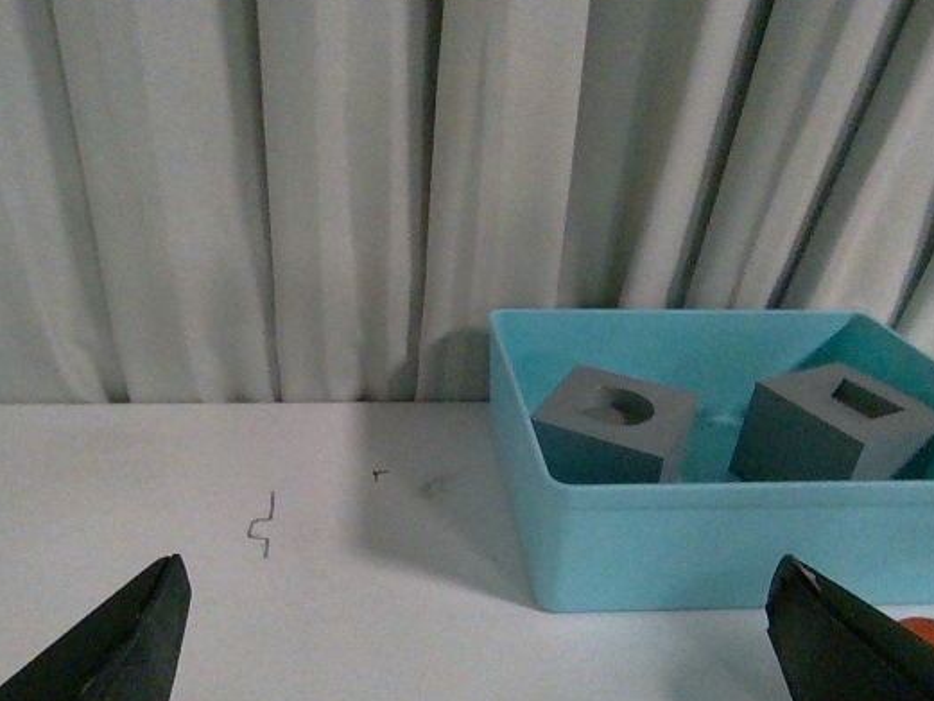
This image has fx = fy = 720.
How far is the box near (895,560) displaced sideways from the gripper fingers, in inches?
11 inches right
How far in the gripper's pointing direction does the box near (895,560) lie beyond the fingertips, in inches?
about 10 inches
